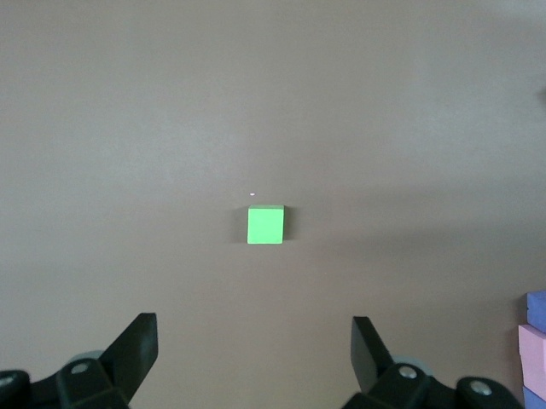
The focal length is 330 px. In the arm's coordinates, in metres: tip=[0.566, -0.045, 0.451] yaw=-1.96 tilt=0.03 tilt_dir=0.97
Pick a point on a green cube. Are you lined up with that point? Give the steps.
Green cube: pixel (266, 219)
Spot straight below the gripper: (277, 225)
Offset right in the picture ~ -0.018 m
Offset up in the picture ~ 0.011 m
Picture right, in the arm's axes = (cos(yaw), sin(yaw)) = (cos(-1.96), sin(-1.96)) = (-0.379, -0.925)
Picture up, in the arm's axes = (-sin(yaw), cos(yaw)) = (0.925, -0.379)
Move = offset right * picture right + offset up * picture up = -0.018 * (-0.379, -0.925) + 0.011 * (0.925, -0.379) = (0.017, 0.012) m
New position = tip + move = (0.566, -0.045) + (0.017, 0.012) = (0.583, -0.033) m
Length of the move = sqrt(0.017**2 + 0.012**2) = 0.021 m
Lined up (within 0.02 m)? 0.021 >= 0.02, so no
